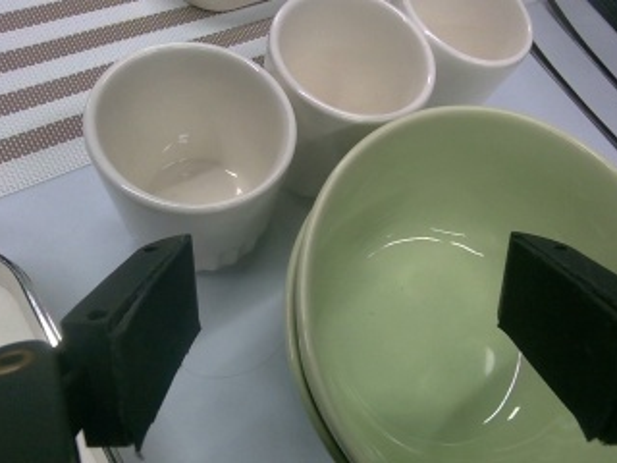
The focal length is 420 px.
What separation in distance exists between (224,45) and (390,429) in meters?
0.201

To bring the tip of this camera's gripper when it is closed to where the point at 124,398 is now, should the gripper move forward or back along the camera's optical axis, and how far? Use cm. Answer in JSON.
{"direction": "back", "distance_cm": 4.8}

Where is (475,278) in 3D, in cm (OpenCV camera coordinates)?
(6.6, 1.9, 16.6)

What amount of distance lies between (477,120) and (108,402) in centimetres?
12.3

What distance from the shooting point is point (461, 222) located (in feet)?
0.533

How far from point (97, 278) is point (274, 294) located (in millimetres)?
72

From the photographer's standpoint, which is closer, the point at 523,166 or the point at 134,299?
the point at 134,299

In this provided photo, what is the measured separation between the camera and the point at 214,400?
162 millimetres

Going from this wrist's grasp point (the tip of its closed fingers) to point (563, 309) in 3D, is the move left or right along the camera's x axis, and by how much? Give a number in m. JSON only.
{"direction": "right", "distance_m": 0.038}

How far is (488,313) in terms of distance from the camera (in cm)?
16.3

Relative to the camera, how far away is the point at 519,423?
145 millimetres

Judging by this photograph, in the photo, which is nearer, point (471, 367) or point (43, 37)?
point (471, 367)

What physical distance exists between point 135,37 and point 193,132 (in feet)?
0.283

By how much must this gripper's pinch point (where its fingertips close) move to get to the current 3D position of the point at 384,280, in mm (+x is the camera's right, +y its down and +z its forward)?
(19, 11, 46)

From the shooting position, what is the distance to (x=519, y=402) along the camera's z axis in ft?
0.492

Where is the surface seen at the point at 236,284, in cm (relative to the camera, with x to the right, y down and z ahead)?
(-3.1, 2.3, 18.0)

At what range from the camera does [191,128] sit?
0.547ft

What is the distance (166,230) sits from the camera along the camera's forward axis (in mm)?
130

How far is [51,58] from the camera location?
0.199 meters

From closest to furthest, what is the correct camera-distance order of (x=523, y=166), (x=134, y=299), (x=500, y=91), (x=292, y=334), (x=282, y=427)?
(x=134, y=299) → (x=292, y=334) → (x=523, y=166) → (x=282, y=427) → (x=500, y=91)

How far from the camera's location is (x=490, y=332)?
0.529 feet

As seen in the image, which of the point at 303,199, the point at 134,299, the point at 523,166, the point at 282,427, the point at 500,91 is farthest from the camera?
the point at 500,91

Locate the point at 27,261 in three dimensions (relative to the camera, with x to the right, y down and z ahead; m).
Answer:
(-0.111, 0.012, 0.165)

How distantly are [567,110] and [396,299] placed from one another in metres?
0.203

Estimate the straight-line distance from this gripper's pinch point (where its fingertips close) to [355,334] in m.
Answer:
0.048

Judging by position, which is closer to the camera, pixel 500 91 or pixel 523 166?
pixel 523 166

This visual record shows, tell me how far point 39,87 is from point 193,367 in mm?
147
